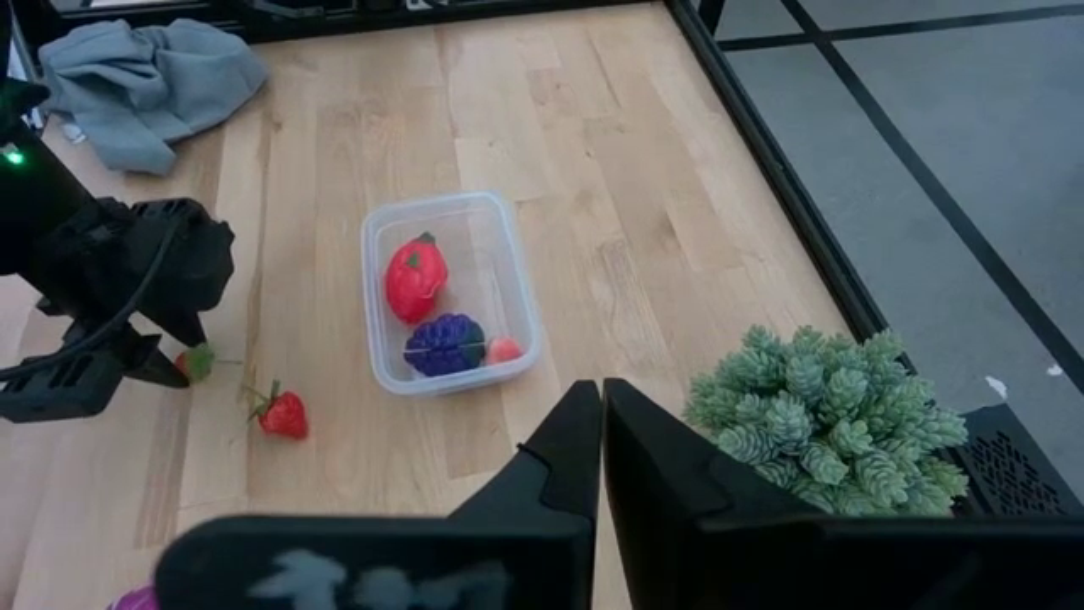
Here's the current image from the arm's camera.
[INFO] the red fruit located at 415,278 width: 4 centimetres
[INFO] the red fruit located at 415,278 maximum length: 7 centimetres
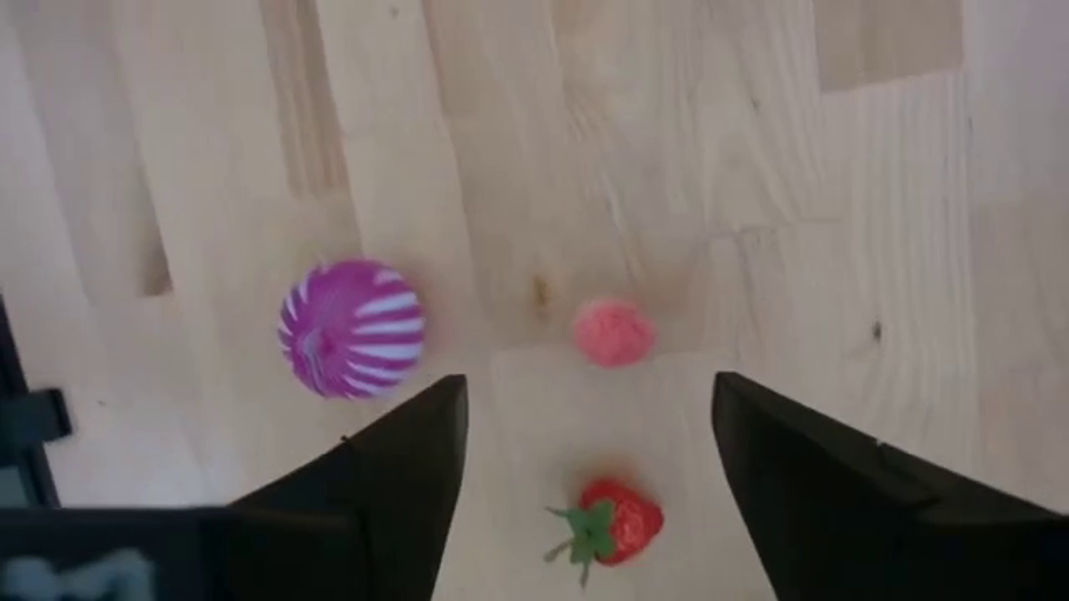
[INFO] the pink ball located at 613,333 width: 3 centimetres
